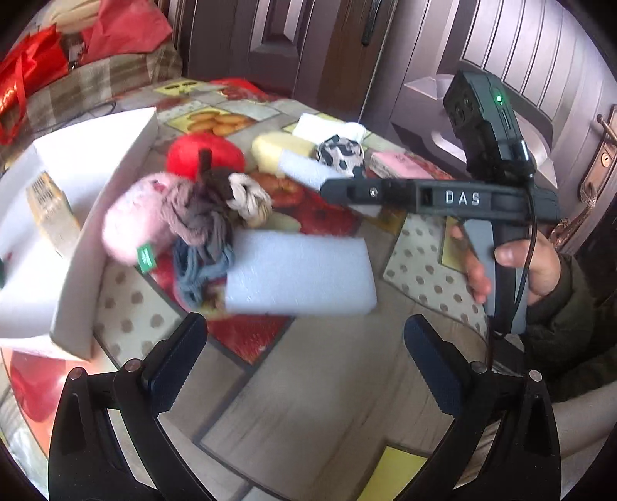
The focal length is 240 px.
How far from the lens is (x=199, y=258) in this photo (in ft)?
0.414

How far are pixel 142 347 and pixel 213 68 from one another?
0.928 metres

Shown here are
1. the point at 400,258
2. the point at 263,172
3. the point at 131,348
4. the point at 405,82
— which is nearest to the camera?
the point at 131,348

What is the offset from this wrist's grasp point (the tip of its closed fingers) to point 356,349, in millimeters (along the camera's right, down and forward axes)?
(32, 24, 4)

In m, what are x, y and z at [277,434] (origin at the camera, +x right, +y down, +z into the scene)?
(-0.014, 0.092, 0.094)

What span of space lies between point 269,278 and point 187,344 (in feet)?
0.205

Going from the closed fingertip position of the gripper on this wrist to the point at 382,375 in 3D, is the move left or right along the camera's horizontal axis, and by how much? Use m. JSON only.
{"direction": "right", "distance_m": 0.048}

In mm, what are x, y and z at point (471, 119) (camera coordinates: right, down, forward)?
(120, -96, 119)

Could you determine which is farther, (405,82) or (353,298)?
(405,82)

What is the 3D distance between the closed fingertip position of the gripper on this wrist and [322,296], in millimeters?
15

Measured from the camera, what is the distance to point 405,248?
0.658 feet

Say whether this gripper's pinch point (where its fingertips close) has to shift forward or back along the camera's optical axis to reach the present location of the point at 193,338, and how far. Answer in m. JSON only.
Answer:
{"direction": "back", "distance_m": 0.041}

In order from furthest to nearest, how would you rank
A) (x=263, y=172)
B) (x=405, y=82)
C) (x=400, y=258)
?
1. (x=405, y=82)
2. (x=263, y=172)
3. (x=400, y=258)

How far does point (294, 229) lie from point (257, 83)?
0.768 meters

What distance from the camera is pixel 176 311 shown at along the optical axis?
0.414ft

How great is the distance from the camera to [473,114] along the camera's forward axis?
0.367 ft

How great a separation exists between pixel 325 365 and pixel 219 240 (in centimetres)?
9.3

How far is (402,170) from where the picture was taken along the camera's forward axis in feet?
0.787

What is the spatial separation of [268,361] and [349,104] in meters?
0.540

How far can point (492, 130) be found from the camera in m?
0.096

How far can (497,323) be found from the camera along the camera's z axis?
14.8 centimetres

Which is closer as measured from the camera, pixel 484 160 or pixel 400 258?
pixel 484 160

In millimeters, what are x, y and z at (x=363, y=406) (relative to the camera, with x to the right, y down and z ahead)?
(33, 87, 111)

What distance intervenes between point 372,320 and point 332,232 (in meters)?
0.080

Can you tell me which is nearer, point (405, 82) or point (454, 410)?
point (454, 410)

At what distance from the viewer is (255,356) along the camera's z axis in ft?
0.399

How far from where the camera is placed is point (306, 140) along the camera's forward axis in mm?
249
